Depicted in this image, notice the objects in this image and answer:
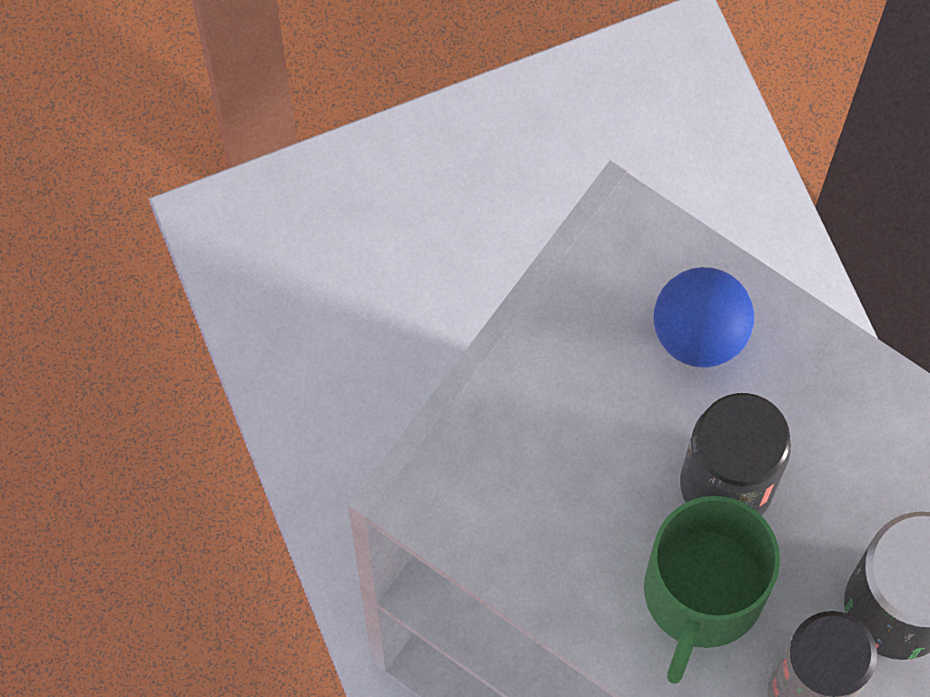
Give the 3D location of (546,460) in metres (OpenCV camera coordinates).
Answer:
(0.055, 0.075, 1.842)

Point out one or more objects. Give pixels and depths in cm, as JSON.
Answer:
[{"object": "can", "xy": [826, 658], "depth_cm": 166.4}, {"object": "ball", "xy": [704, 317], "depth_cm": 180.4}]

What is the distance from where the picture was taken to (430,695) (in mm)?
2322

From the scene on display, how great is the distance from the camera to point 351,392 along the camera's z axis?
242.2cm

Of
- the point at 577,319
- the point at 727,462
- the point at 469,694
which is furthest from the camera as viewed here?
the point at 469,694

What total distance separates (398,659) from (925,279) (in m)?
0.95

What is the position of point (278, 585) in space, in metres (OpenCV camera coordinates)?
(-0.220, 0.280, 3.231)

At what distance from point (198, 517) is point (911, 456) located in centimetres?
154.7

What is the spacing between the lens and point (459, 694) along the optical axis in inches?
91.42

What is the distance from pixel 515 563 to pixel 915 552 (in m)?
0.27

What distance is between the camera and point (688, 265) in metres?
1.89

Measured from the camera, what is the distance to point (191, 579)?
3233 millimetres

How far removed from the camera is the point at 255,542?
3.25m

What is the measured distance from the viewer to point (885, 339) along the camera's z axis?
327.0 centimetres

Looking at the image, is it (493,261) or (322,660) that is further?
(322,660)

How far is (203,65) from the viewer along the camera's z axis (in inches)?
135.29

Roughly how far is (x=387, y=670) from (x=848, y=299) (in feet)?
1.74

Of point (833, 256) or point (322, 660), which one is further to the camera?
point (322, 660)
